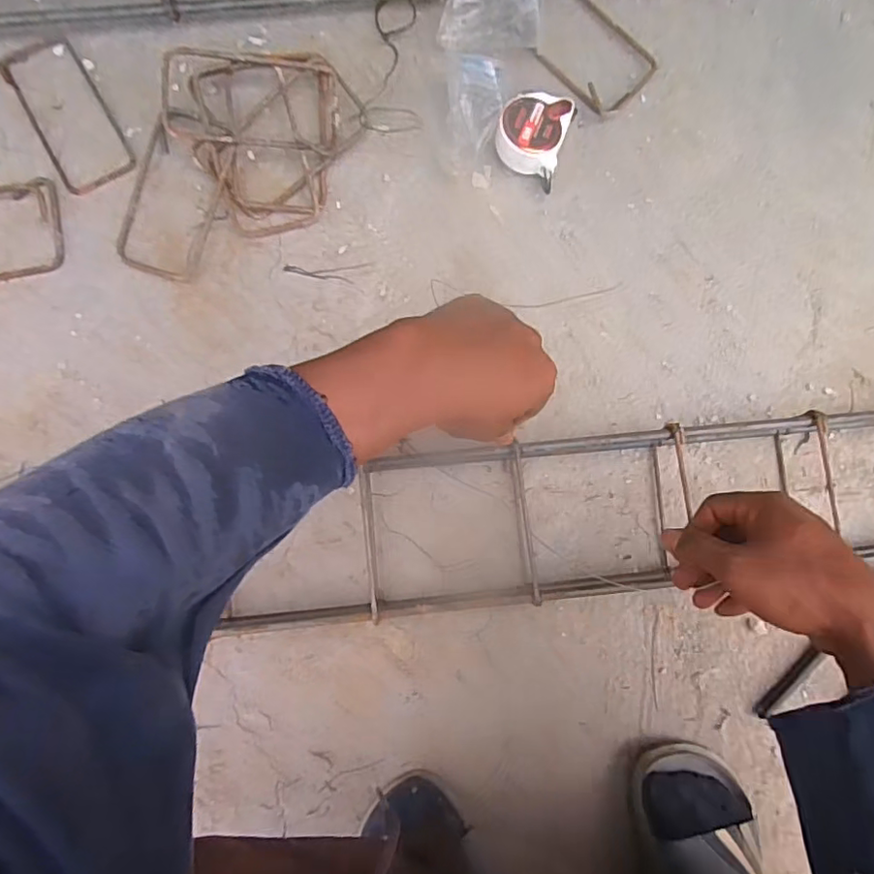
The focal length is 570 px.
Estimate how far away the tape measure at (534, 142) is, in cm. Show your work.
Edge pixels: (545, 92), (518, 174)
Physical span ≈ 8.4 cm
Span in pixels = √((545 − 518)² + (174 − 92)²) = 86 px
Distance = focal length × physical span / span in pixels = 570 × 8.4 / 86 = 55.7 cm
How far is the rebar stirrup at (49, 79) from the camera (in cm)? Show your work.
Edge pixels: (28, 44), (105, 185)
Physical span ≈ 15.2 cm
Span in pixels = √((105 − 28)² + (185 − 44)²) = 161 px
Distance = focal length × physical span / span in pixels = 570 × 15.2 / 161 = 53.8 cm
